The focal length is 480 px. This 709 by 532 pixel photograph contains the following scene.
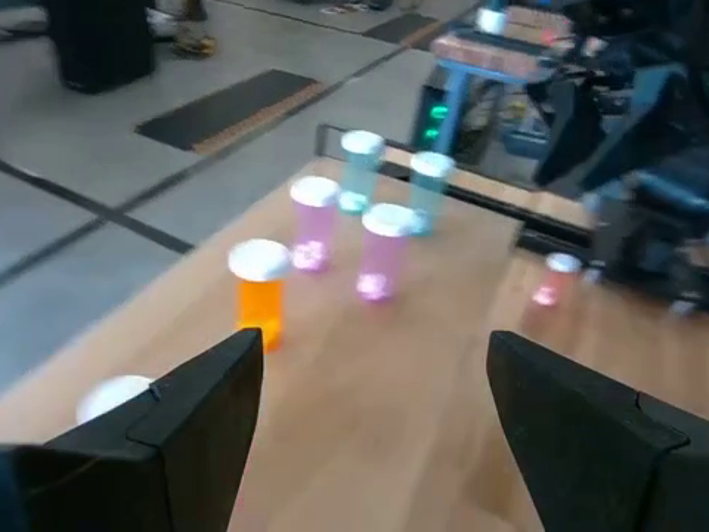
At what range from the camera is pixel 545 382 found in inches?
3.36

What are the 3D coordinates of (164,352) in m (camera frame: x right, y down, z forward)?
(-0.104, 0.048, 0.259)

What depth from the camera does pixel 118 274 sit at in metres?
1.66

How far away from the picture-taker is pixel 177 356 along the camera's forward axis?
0.26 meters

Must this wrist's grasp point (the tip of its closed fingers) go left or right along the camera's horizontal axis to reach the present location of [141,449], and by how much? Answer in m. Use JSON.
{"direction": "left", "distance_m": 0.032}

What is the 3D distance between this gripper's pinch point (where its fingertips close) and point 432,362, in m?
0.17

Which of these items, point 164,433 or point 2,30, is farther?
point 2,30

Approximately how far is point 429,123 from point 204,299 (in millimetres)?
2000

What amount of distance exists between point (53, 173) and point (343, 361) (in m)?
2.32

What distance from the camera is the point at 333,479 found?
21.5cm

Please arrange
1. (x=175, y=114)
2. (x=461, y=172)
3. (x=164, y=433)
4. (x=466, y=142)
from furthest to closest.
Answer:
1. (x=175, y=114)
2. (x=466, y=142)
3. (x=461, y=172)
4. (x=164, y=433)

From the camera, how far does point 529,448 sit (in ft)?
0.30

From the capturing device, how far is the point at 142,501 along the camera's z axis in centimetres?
5.0

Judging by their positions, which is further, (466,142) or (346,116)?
(346,116)

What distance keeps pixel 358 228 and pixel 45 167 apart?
230.0 centimetres

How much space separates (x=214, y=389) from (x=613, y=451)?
5.9 centimetres

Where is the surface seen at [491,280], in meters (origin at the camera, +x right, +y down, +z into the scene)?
(0.097, 0.010, 0.344)

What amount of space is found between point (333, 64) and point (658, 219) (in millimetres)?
3575

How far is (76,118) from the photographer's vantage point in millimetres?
2528

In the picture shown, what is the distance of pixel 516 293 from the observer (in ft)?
1.86

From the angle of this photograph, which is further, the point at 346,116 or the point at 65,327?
the point at 346,116

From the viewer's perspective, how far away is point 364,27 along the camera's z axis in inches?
187.88

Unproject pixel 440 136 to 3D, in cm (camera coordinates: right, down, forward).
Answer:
(30.2, -45.3, 169.0)

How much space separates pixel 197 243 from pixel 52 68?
6.970 ft

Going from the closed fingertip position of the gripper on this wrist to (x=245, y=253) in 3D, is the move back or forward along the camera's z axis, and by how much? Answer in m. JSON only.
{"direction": "forward", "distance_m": 0.128}

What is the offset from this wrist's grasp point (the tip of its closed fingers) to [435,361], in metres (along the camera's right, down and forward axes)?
(0.039, 0.035, 0.169)

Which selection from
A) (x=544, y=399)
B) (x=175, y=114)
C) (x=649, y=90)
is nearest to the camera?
(x=544, y=399)
